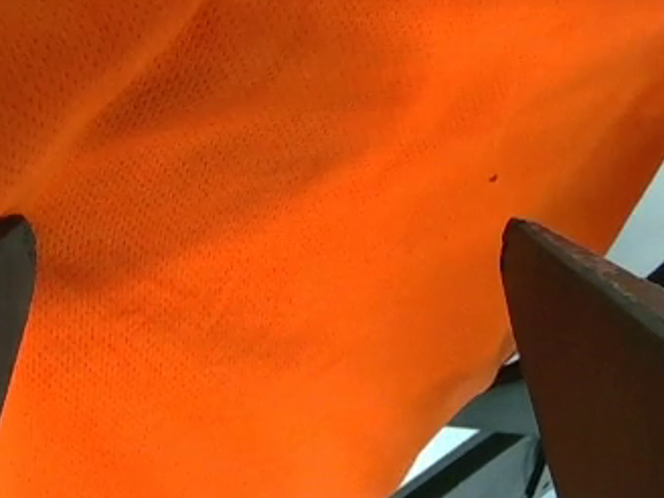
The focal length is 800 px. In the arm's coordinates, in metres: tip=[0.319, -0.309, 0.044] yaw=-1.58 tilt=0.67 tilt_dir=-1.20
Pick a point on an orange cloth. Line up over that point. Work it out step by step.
Orange cloth: pixel (270, 154)
Going straight down, the gripper lands at: (227, 203)
Offset right in the picture ≈ 0.010 m
Offset up in the picture ≈ 0.008 m
Picture right, in the arm's axes = (cos(yaw), sin(yaw)) = (cos(-1.58), sin(-1.58)) = (-0.009, -1.000)
Picture up, in the arm's axes = (-sin(yaw), cos(yaw)) = (1.000, -0.009)
Move = offset right · picture right + offset up · picture up = 0.010 · (-0.009, -1.000) + 0.008 · (1.000, -0.009) = (0.008, -0.010) m
Target = tip + move = (0.319, -0.309) + (0.008, -0.010) = (0.327, -0.319) m
Length of the move = √(0.008² + (-0.010)²) = 0.013 m
Already lined up (within 0.02 m)? 0.013 < 0.02, so yes
